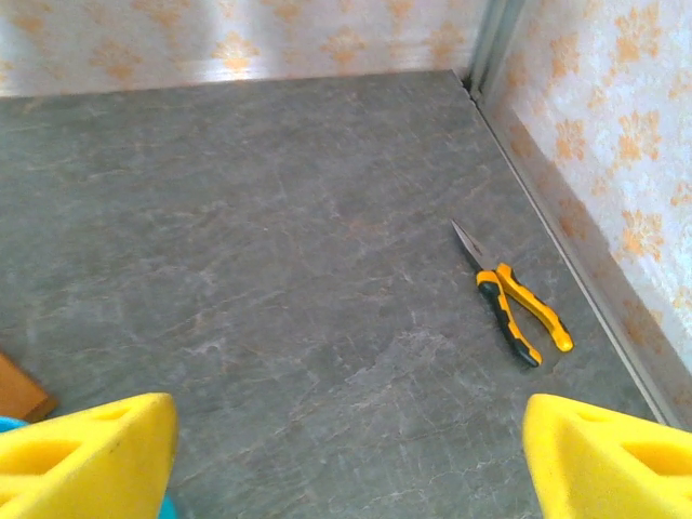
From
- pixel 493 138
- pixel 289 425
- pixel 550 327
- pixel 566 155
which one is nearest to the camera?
pixel 289 425

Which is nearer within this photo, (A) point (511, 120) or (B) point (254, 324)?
(B) point (254, 324)

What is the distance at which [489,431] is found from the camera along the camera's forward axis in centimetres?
33.1

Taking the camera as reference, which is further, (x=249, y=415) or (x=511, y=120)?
(x=511, y=120)

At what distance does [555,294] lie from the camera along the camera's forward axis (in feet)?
1.339

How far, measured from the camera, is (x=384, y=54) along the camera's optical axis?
1.934 ft

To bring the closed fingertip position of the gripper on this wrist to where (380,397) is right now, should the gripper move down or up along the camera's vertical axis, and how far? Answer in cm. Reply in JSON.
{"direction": "down", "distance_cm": 7.9}

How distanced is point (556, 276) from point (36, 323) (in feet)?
1.567

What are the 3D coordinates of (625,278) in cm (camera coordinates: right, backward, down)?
(29.0, -44.2, 2.4)

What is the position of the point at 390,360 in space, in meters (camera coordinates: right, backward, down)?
(0.034, -0.359, 0.089)

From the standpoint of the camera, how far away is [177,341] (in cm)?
35.5

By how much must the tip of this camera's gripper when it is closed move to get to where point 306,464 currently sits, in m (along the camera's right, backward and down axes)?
(-0.033, -0.215, 0.118)

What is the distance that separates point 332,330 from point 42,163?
37.0 centimetres

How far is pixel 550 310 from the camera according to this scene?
1.245 feet

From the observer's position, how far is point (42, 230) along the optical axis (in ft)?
1.339

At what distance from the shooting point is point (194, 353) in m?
0.350

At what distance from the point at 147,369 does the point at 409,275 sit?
24.3cm

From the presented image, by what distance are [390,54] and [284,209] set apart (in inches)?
11.96

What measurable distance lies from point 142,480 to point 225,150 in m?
0.453

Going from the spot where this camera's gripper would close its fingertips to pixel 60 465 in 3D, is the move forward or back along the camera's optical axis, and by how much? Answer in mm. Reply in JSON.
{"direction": "back", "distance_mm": 31}

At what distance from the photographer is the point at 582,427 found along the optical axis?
0.241 ft

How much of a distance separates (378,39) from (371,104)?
0.094 meters

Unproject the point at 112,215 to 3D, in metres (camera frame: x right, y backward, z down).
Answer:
(-0.240, -0.424, -0.041)

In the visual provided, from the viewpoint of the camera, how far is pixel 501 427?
33.4 centimetres

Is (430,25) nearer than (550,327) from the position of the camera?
No

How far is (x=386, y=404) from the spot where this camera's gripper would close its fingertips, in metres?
0.260

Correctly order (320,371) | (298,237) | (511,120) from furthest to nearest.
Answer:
(511,120) > (298,237) > (320,371)
